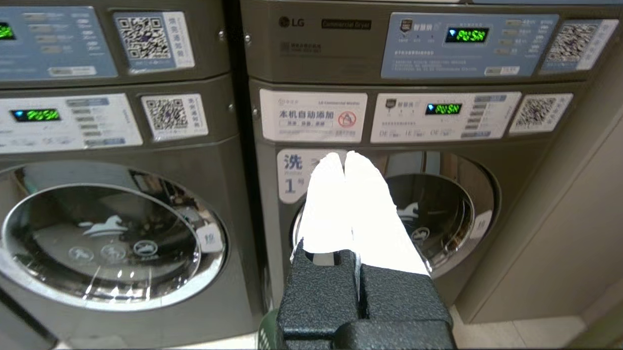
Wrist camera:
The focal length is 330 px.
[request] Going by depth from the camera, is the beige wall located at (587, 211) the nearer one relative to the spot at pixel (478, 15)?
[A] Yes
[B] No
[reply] [B] No
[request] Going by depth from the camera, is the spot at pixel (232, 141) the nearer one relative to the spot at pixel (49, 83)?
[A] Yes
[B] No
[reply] [B] No
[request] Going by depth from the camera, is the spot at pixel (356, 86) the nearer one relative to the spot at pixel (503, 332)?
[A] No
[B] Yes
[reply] [B] Yes
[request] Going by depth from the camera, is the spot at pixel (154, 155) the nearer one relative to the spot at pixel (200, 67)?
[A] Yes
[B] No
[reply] [B] No
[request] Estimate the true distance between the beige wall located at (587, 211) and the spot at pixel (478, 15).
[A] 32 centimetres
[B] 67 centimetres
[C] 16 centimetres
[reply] [B] 67 centimetres
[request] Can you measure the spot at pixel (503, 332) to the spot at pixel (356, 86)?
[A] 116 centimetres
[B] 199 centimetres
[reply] [A] 116 centimetres
